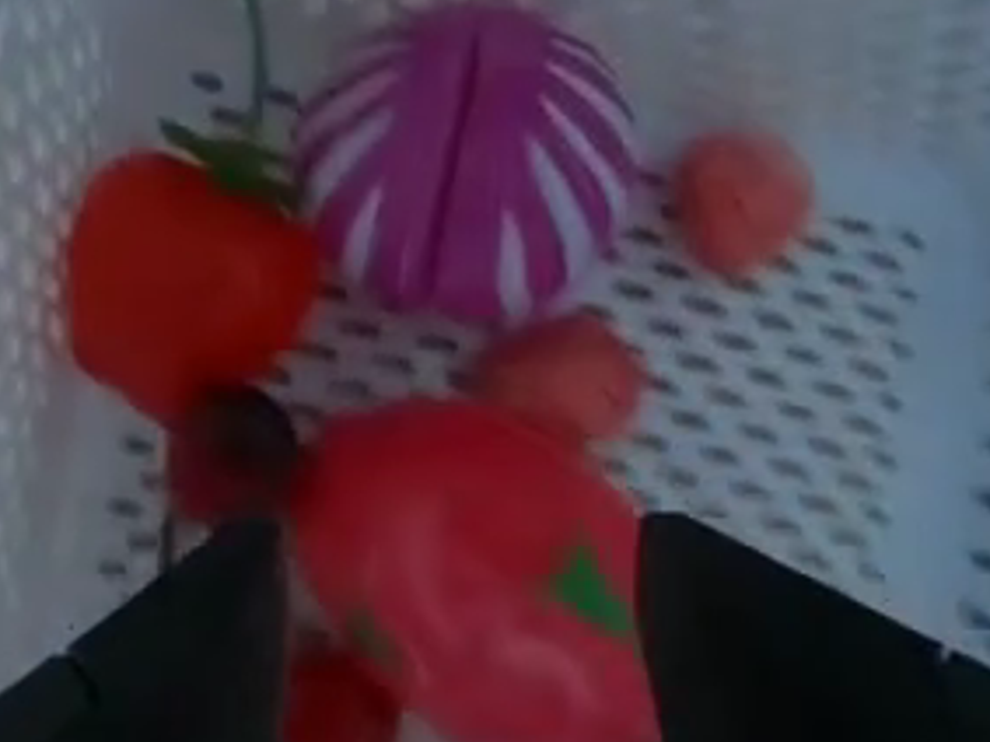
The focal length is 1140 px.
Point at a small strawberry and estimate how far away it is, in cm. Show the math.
Pixel: (232, 439)
Opposite edges: (169, 455), (299, 455)
Apparent size = 299 - 169 = 130 px
Actual size: about 2.1 cm
Depth = focal length * actual size / apparent size = 1140 * 2.1 / 130 = 18.4 cm
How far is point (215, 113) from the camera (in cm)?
20.6
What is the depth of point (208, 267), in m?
0.18
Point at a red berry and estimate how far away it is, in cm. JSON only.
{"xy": [341, 712], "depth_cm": 18.3}
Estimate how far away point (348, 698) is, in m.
0.18
